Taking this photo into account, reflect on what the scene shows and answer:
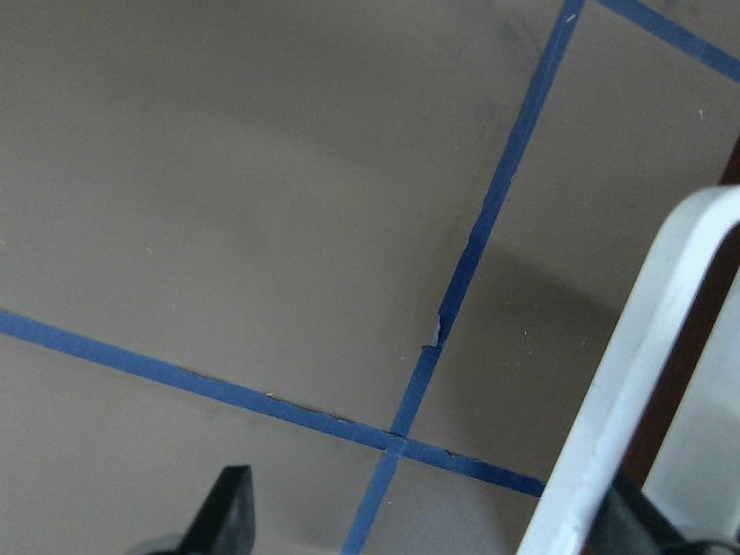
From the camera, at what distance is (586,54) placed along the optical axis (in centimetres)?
26.3

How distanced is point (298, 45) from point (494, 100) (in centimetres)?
9.6

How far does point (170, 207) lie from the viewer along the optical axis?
241 mm

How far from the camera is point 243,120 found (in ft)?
0.789

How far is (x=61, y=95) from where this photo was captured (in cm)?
22.6

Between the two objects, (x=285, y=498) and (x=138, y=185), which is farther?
(x=285, y=498)

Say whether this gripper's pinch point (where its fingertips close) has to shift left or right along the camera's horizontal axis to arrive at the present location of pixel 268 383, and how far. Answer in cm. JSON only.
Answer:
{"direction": "left", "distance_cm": 6.4}

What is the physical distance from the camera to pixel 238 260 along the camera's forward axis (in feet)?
0.820

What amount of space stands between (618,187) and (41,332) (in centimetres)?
28.8

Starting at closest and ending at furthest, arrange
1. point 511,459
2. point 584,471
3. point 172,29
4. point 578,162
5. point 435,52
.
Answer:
point 584,471 → point 172,29 → point 435,52 → point 578,162 → point 511,459

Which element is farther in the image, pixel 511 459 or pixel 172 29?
pixel 511 459

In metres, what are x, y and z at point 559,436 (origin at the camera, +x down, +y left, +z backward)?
(0.090, -0.100, -0.294)

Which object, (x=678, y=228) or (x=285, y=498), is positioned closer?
(x=678, y=228)

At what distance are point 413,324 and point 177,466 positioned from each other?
135 millimetres

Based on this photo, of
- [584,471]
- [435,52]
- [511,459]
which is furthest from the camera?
[511,459]

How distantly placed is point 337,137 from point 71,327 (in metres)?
0.149

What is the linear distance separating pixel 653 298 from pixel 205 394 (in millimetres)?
199

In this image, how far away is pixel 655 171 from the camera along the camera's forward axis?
27.9cm

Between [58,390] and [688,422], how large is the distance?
25.7 cm

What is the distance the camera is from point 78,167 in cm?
23.2

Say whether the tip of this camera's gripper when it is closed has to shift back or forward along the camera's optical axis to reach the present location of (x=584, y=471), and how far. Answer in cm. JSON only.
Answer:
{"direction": "back", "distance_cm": 1.8}

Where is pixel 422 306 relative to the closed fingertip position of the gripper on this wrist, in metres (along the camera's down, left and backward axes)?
(-0.043, -0.012, -0.109)

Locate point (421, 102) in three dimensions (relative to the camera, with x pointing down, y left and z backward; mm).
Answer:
(-81, -21, -253)

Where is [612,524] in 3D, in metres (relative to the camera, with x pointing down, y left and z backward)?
(0.060, -0.056, -0.127)

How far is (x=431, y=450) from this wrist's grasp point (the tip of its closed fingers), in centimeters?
12.8

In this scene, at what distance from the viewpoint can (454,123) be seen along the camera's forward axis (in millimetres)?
257

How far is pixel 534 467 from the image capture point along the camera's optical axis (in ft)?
0.967
